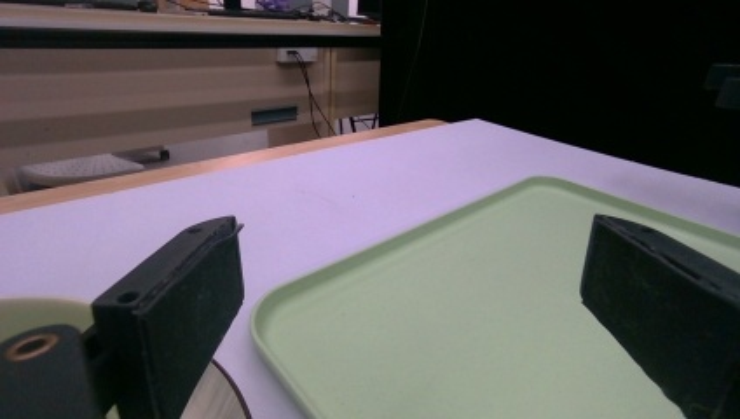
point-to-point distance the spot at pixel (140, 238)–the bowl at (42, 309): 0.19 metres
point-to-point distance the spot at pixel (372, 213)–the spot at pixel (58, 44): 0.87 metres
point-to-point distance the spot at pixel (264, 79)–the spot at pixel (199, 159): 0.80 metres
